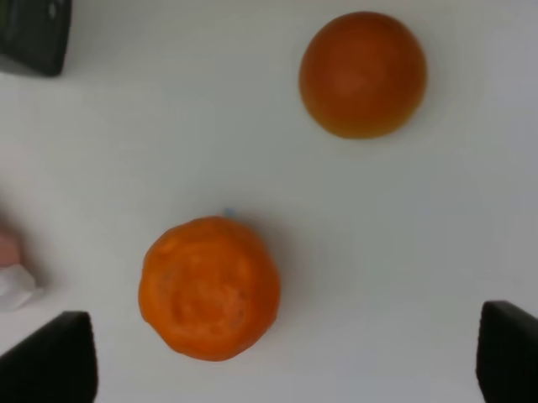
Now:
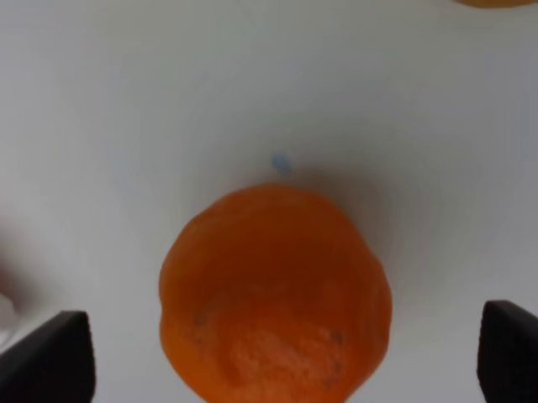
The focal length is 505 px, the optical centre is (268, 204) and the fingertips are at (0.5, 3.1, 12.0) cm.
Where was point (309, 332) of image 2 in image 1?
[227, 290]
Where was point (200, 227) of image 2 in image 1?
[173, 231]
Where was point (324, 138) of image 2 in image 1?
[255, 198]
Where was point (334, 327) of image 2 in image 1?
[242, 289]
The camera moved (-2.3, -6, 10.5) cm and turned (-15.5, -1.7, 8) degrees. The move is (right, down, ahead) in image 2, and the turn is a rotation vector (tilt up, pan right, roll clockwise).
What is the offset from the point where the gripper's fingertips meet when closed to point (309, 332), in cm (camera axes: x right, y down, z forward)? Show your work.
In image 1: (227, 290)
Lens distortion: small
Corrected for the turn = (227, 290) rotated by (15.5, 1.7, -8) degrees = (245, 157)
Parallax in y = 157 - 332 = -175 px
Pixels from centre = 157 - 204 = -47 px
Depth = (focal length * move down - pixels from centre * move ahead) / parallax = (505 * (-6) - (-47) * 10.5) / (-175) = (-3030 - (-493.5)) / (-175) = -2536.5 / (-175) = 14.5 cm
Right of the camera = (x - centre x) * depth / focal length = (309 - 268) * 14.5 / 505 = 1.2 cm
Down from the camera = (y - centre y) * depth / focal length = (332 - 204) * 14.5 / 505 = 3.7 cm
Offset = (right, down, depth) - fingertips = (1.2, 3.7, 14.5) - (0.5, 3.1, 12.0) = (0.7, 0.6, 2.5) cm
Between the fingers? no
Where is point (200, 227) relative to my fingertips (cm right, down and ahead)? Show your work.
In image 1: (173, 231)
Lens distortion: small
Corrected for the turn = (173, 231) rotated by (15.5, 1.7, -8) degrees = (182, 106)
Parallax in y = 106 - 227 = -121 px
Pixels from centre = 106 - 204 = -98 px
Depth = (focal length * move down - pixels from centre * move ahead) / parallax = (505 * (-6) - (-98) * 10.5) / (-121) = (-3030 - (-1029)) / (-121) = -2001 / (-121) = 16.5 cm
Right of the camera = (x - centre x) * depth / focal length = (200 - 268) * 16.5 / 505 = -2.2 cm
Down from the camera = (y - centre y) * depth / focal length = (227 - 204) * 16.5 / 505 = 0.8 cm
Offset = (right, down, depth) - fingertips = (-2.2, 0.8, 16.5) - (0.5, 3.1, 12.0) = (-2.7, -2.3, 4.5) cm
Between the fingers? no
